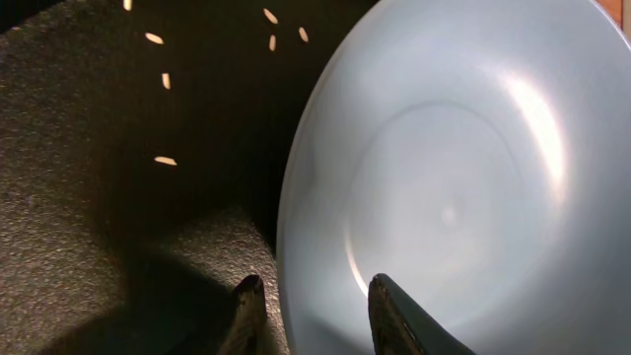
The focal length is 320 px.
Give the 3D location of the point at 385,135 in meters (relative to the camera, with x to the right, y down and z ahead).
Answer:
(0.032, -0.020, 0.151)

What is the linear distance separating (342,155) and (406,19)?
2.31 inches

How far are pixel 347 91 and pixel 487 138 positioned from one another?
9.3 centimetres

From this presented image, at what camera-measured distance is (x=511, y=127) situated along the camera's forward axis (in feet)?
0.579

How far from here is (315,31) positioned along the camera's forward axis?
140 millimetres

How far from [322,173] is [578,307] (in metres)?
0.158

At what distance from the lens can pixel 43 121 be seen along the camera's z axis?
0.341 ft

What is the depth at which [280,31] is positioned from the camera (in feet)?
0.439

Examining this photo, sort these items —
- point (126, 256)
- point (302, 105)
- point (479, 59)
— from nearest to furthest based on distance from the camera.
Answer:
point (126, 256)
point (302, 105)
point (479, 59)

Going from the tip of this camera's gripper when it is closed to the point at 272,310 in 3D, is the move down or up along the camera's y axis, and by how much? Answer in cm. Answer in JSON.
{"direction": "down", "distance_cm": 2.2}

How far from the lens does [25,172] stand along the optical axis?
0.102 meters

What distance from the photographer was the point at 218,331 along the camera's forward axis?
0.061 m

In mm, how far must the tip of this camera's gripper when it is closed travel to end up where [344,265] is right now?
50

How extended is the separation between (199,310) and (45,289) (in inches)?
1.97

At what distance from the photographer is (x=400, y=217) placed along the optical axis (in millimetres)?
156

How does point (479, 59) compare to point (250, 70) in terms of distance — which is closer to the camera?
point (250, 70)

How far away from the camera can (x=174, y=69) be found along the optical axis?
11.9 centimetres

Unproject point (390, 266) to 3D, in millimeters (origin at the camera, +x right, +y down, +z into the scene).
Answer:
(35, 43, 154)

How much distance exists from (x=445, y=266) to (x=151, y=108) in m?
0.154

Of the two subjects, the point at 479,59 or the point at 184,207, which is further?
the point at 479,59

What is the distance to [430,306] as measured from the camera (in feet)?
0.534

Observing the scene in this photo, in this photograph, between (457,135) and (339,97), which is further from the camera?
(457,135)

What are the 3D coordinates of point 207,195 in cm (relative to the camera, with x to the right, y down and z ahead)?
(-4.3, 0.7, 12.4)

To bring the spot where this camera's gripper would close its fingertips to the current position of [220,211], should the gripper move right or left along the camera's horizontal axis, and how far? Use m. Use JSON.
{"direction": "left", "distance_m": 0.037}

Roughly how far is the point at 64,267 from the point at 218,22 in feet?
0.341

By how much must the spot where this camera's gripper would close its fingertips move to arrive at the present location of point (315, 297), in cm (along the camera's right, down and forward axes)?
(0.0, 1.5, 3.6)

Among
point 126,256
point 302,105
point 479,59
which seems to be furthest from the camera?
point 479,59
